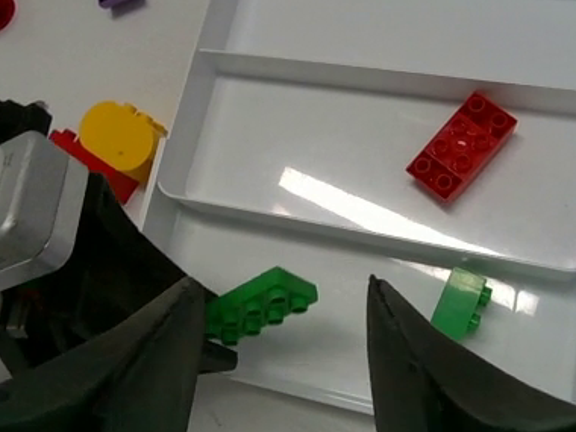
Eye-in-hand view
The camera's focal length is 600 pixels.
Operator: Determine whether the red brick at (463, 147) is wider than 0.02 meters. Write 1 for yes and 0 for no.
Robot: 1
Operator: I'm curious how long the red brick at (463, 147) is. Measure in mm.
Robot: 65 millimeters
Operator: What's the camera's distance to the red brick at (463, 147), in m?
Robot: 0.35 meters
